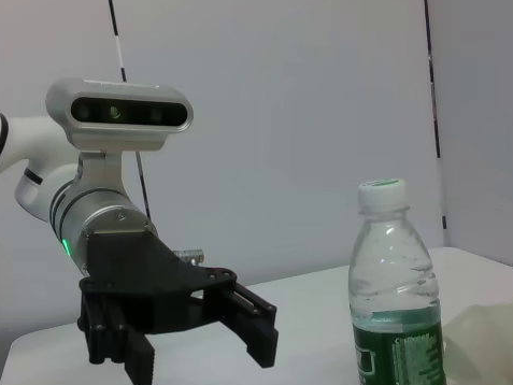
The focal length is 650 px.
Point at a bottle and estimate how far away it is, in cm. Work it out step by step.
Pixel: (393, 280)
Edge pixels: (352, 315), (438, 307)
Apparent span = √((438 - 352)² + (315 - 307)²) = 86 px
Physical span ≈ 5.7 cm
Depth = focal length · physical span / apparent span = 650 · 5.7 / 86 = 43.1 cm
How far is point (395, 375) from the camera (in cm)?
43.8
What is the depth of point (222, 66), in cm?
83.0
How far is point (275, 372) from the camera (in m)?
0.597
